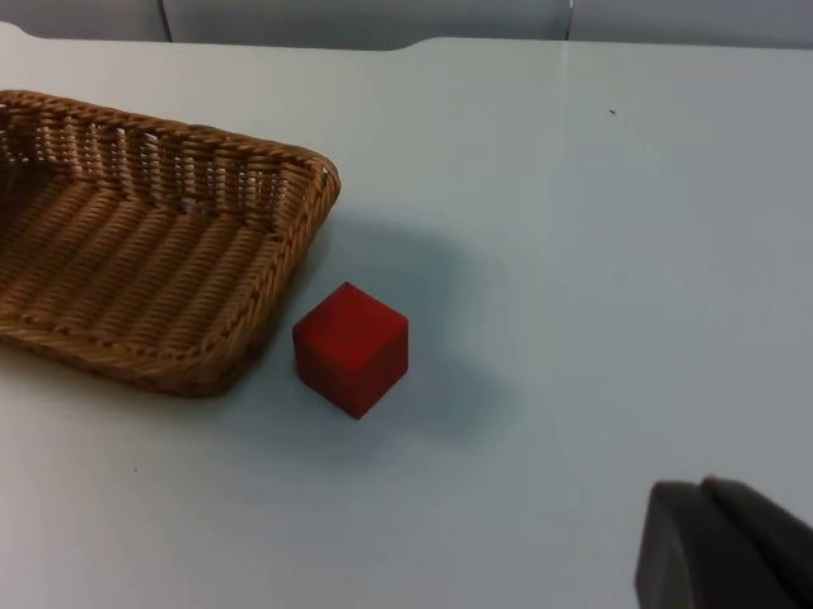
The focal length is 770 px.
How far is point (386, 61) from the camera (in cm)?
72.1
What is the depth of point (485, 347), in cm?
49.1
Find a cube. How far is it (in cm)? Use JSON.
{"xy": [352, 349], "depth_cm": 43.1}
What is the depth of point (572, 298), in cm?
51.9
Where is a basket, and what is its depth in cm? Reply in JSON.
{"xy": [153, 254], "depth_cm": 54.0}
